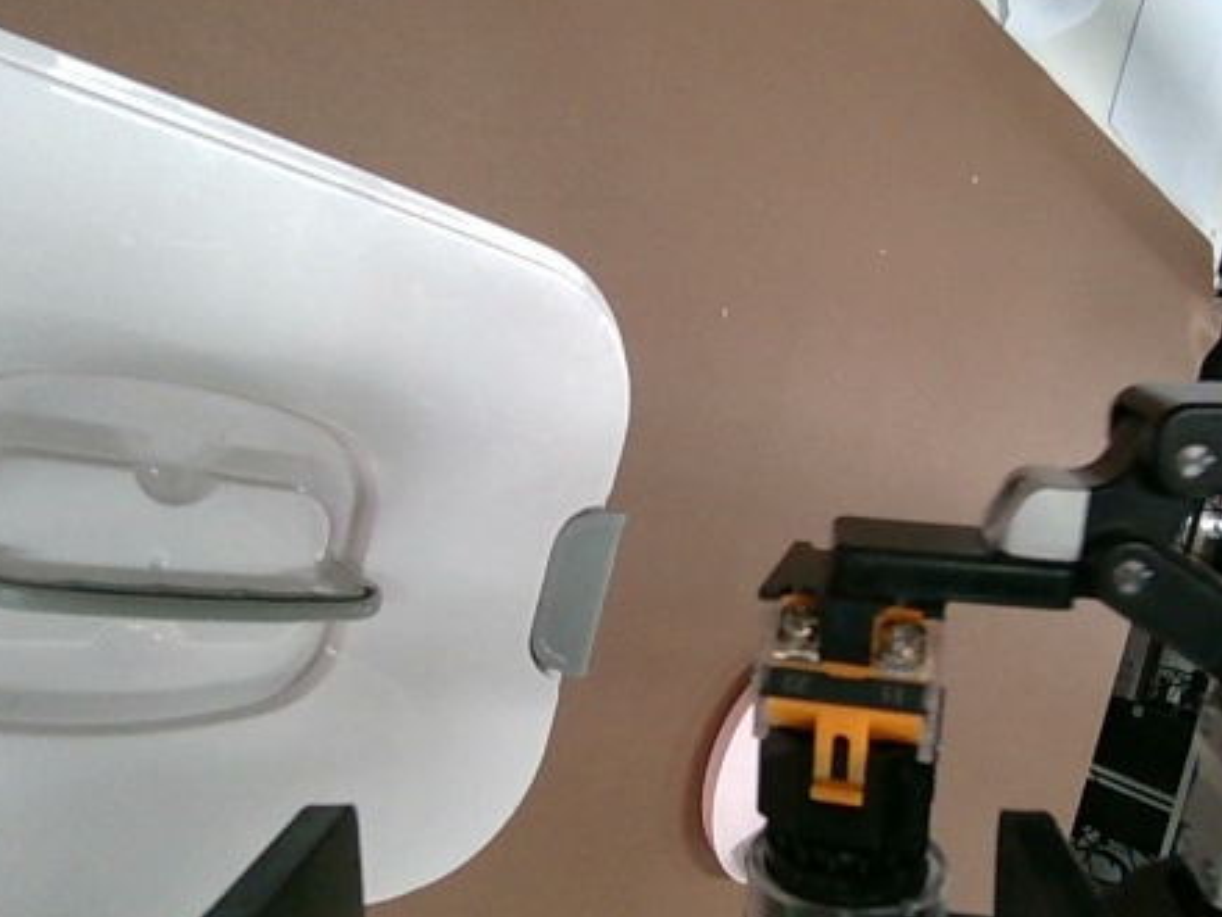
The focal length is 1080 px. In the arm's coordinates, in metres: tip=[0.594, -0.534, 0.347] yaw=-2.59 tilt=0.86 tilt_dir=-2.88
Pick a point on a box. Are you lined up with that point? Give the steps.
Box: at (181, 201)
Going straight down, the gripper lands at: (210, 585)
Error right in the image ~ 0.021 m, ignoring height (the point only appears left of the landing spot because of the viewpoint)
Error up in the image ~ 0.093 m
Image right, in the arm's axes = (cos(yaw), sin(yaw)) = (cos(-2.59), sin(-2.59)) = (-0.852, -0.524)
Image up, in the arm's axes = (-sin(yaw), cos(yaw)) = (0.524, -0.852)
Move = error right * image right + error up * image up = 0.021 * (-0.852, -0.524) + 0.093 * (0.524, -0.852) = (0.031, -0.090) m
Goal = tip + move = (0.594, -0.534) + (0.031, -0.090) = (0.625, -0.624) m
Length of the move = sqrt(0.031**2 + (-0.090)**2) = 0.095 m
Lined up (within 0.02 m)? 0.095 >= 0.02, so no
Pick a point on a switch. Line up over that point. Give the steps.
Switch: at (854, 776)
Going straight down, the gripper lands at: (210, 585)
Error right in the image ~ 0.042 m
Error up in the image ~ -0.004 m
Image right, in the arm's axes = (cos(yaw), sin(yaw)) = (cos(-2.59), sin(-2.59)) = (-0.852, -0.524)
Image up, in the arm's axes = (-sin(yaw), cos(yaw)) = (0.524, -0.852)
Move = error right * image right + error up * image up = 0.042 * (-0.852, -0.524) + (-0.004) * (0.524, -0.852) = (-0.038, -0.019) m
Goal = tip + move = (0.594, -0.534) + (-0.038, -0.019) = (0.556, -0.553) m
Length of the move = sqrt((-0.038)**2 + (-0.019)**2) = 0.042 m
Lined up to begin with (within 0.02 m)? 0.042 >= 0.02, so no
